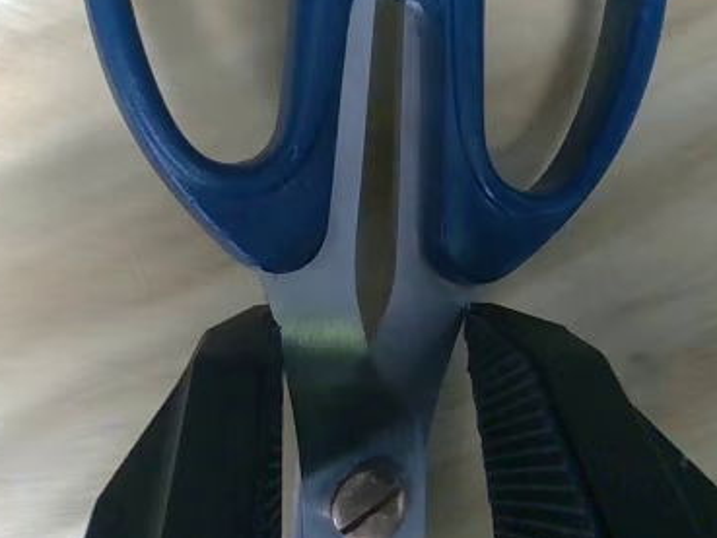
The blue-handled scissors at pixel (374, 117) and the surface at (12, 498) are 7.2 cm apart.
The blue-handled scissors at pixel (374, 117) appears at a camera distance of 10.0 cm.
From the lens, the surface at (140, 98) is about 9.5 cm away.
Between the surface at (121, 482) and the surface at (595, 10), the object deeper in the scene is the surface at (595, 10).
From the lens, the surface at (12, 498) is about 10.5 cm away.
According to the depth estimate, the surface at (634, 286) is 11.5 cm from the camera.
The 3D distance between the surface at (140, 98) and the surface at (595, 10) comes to 6.7 cm.
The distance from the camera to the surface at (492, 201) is 10.2 cm.
